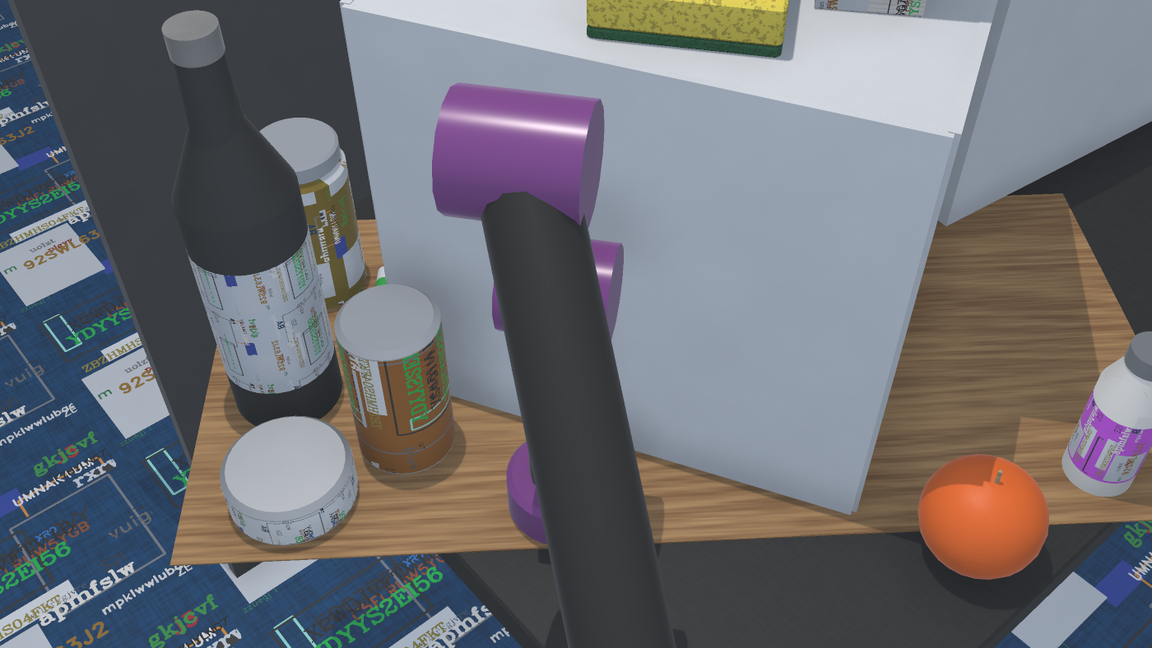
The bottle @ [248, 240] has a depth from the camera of 71.5 cm.
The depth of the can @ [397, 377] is 74.0 cm.
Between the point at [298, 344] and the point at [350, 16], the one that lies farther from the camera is the point at [298, 344].
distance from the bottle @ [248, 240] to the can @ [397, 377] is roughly 12.1 cm
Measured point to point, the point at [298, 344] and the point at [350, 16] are 23.4 cm apart.
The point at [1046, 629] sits 150.4 cm from the camera.
